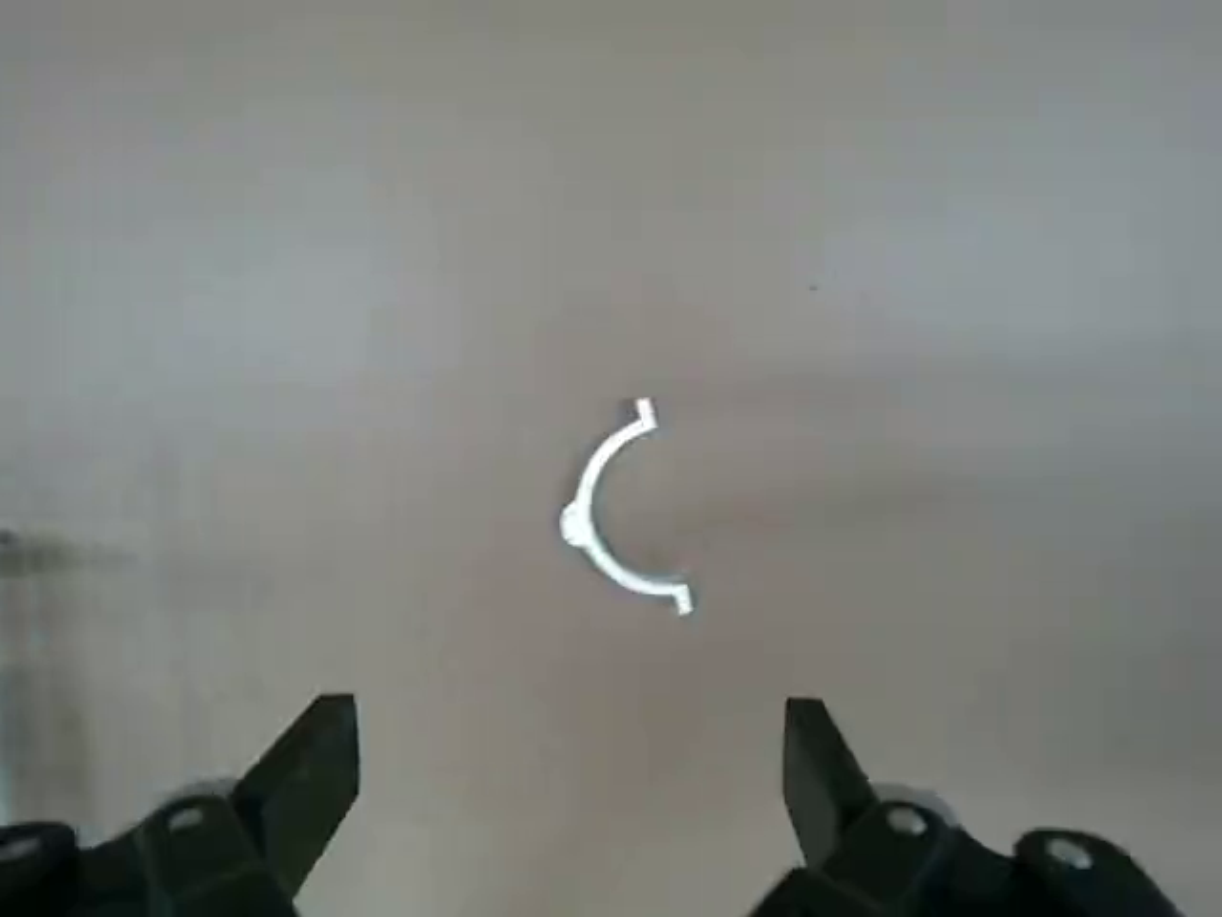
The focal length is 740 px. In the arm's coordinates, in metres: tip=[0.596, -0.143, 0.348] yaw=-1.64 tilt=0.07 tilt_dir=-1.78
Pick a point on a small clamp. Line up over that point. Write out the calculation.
Small clamp: pixel (577, 522)
Going straight down, the gripper lands at: (576, 473)
Error right in the image ≈ 0.000 m
Error up in the image ≈ -0.033 m
Image right, in the arm's axes = (cos(yaw), sin(yaw)) = (cos(-1.64), sin(-1.64)) = (-0.069, -0.998)
Image up, in the arm's axes = (-sin(yaw), cos(yaw)) = (0.998, -0.069)
Move = error right * image right + error up * image up = 0.000 * (-0.069, -0.998) + (-0.033) * (0.998, -0.069) = (-0.033, 0.002) m
Goal = tip + move = (0.596, -0.143) + (-0.033, 0.002) = (0.563, -0.141) m
Length of the move = sqrt((-0.033)^2 + 0.002^2) = 0.033 m
Lined up before moving (within 0.02 m)? 0.033 >= 0.02, so no
